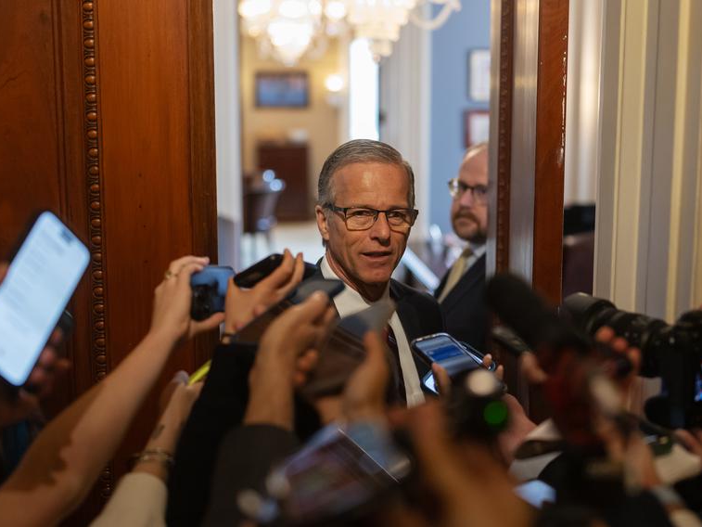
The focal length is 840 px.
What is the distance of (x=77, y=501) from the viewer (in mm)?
1046

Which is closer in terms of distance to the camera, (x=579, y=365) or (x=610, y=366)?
(x=579, y=365)

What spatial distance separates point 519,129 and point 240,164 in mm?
3582

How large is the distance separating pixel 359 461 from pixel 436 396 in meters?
0.77

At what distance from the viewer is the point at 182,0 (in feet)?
5.02

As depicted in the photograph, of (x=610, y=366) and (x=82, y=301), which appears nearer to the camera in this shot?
(x=610, y=366)

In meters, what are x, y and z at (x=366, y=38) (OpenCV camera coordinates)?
(0.09, -1.29, 4.84)

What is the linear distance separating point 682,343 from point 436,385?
482mm

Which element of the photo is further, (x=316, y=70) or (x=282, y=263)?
(x=316, y=70)

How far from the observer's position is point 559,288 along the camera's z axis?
1.86 metres

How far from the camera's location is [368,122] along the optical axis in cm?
874

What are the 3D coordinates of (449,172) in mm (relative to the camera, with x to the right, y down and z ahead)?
(774, -720, 6660)

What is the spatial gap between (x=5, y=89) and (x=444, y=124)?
210 inches

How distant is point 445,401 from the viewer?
824mm

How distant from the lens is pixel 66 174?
152 cm

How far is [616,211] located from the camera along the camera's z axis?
168 centimetres

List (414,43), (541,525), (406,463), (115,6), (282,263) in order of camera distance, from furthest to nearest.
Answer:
(414,43), (115,6), (282,263), (406,463), (541,525)

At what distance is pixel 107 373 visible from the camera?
1.59 metres

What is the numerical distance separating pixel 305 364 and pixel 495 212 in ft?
3.71

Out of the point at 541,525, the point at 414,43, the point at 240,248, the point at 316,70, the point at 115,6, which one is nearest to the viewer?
the point at 541,525

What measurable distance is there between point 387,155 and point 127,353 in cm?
67

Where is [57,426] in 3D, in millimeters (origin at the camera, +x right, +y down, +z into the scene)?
(-371, 205, 1057)

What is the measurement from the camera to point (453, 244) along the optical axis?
5149 mm
